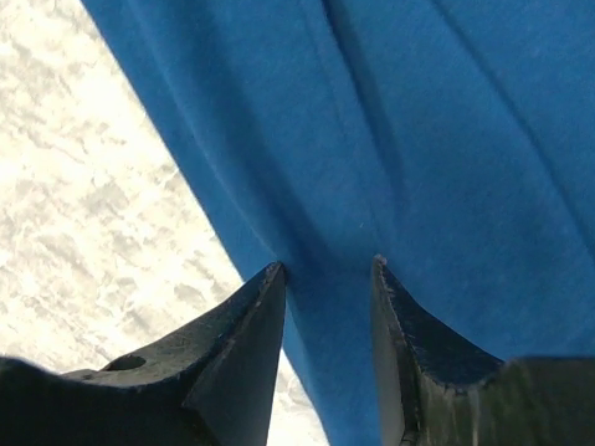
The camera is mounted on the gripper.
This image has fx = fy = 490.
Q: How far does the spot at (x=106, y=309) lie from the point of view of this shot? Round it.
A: About 0.20 meters
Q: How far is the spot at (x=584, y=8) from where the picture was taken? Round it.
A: About 0.11 meters
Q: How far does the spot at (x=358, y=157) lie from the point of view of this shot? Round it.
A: About 0.14 meters
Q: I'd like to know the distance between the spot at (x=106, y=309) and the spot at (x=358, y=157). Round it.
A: About 0.12 meters
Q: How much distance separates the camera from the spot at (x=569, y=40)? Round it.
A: About 0.12 meters
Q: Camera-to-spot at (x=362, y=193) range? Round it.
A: About 0.14 meters
